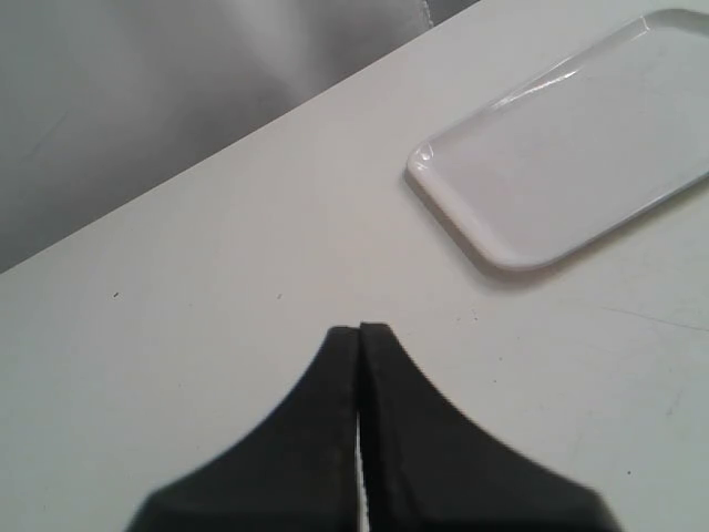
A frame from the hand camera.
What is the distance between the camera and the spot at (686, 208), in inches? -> 11.9 in.
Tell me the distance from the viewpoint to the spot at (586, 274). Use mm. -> 301 mm.
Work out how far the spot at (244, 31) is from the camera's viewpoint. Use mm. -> 614 mm.
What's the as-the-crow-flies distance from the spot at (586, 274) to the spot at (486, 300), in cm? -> 5.5 cm.
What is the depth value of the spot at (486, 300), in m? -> 0.317 m.
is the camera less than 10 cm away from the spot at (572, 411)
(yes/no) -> No.
